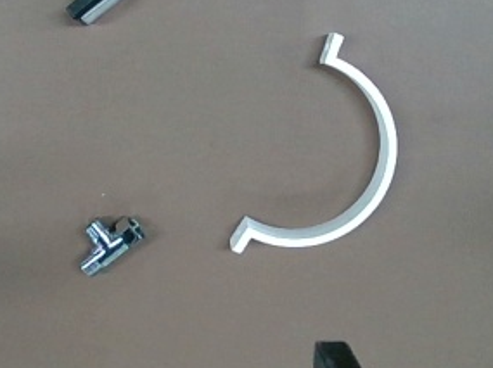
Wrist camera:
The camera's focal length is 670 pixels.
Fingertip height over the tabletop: 0.394 meters.
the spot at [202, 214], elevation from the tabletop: 0.000 meters.
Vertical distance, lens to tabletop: 0.551 meters.
